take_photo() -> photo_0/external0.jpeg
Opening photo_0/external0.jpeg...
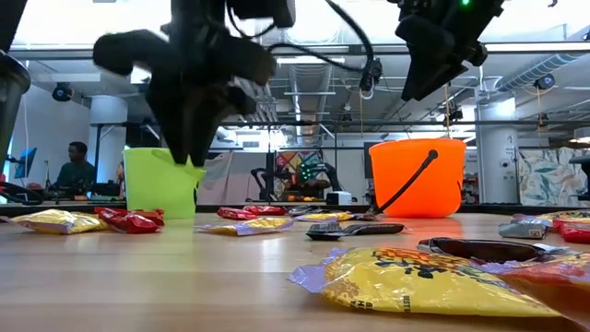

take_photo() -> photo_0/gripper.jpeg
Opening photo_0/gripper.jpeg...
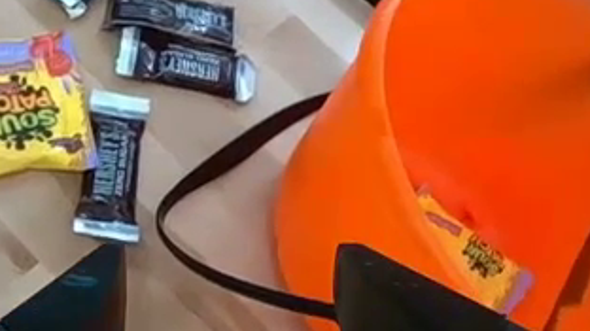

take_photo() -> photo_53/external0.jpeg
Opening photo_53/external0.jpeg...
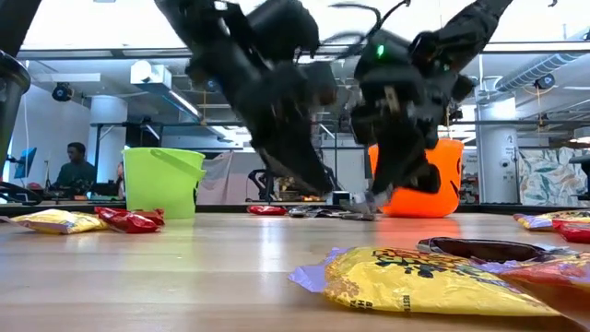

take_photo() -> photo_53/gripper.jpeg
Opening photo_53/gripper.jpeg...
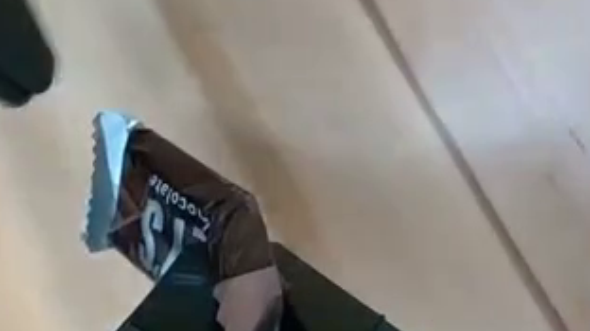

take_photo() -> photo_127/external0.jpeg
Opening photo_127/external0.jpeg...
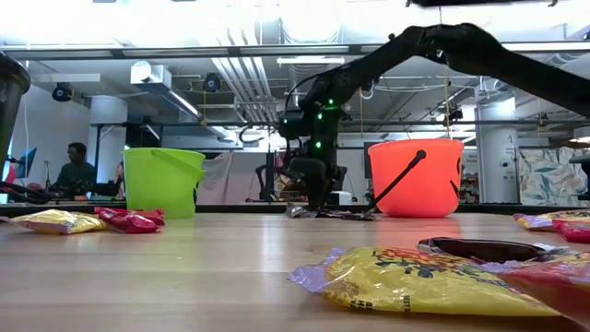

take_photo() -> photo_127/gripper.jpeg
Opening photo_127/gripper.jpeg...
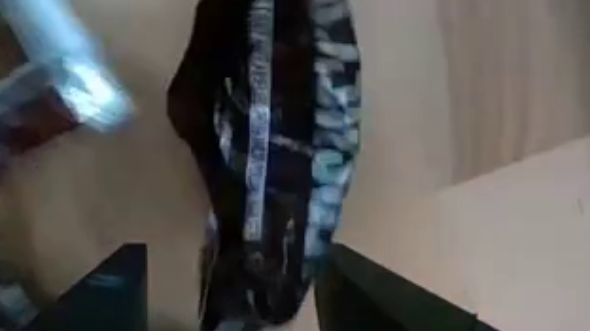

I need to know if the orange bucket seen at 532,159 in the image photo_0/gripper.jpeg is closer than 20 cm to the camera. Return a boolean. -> false
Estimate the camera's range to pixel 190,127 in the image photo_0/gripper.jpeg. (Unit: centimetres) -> 32.9 cm.
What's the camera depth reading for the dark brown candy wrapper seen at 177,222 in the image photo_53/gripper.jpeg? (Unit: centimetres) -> Somewhere near 11.2 cm.
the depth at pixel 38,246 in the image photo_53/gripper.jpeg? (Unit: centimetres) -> Roughly 18.3 cm from the viewpoint.
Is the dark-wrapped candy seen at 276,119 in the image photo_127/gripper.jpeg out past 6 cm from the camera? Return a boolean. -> true
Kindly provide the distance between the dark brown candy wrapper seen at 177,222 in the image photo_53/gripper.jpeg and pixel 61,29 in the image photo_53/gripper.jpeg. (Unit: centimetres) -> About 9.2 cm apart.
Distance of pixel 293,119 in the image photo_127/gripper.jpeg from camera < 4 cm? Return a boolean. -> false
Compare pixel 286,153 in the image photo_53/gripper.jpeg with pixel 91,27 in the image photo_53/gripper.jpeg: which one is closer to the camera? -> pixel 286,153 in the image photo_53/gripper.jpeg
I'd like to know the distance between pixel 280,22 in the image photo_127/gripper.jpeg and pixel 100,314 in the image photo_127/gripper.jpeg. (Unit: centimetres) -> Best guess: 5.2 cm.
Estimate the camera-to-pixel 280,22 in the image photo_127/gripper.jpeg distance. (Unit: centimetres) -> It's about 9.7 cm away.
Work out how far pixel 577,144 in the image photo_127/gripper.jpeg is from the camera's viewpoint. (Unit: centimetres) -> Estimated at 12.7 cm.
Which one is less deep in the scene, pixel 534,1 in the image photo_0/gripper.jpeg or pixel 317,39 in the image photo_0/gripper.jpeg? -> Pixel 534,1 in the image photo_0/gripper.jpeg, it seems.
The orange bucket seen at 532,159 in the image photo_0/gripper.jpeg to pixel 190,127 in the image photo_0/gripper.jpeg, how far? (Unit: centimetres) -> 17.8 cm or so.
